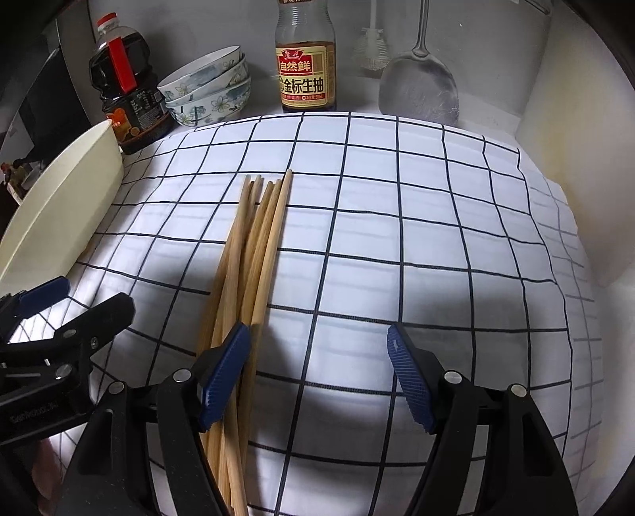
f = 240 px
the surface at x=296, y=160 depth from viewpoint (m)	0.199
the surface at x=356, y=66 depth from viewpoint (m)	0.236
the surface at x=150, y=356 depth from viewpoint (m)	0.121
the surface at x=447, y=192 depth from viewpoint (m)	0.176
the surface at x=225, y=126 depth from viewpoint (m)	0.220
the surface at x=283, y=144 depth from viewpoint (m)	0.205
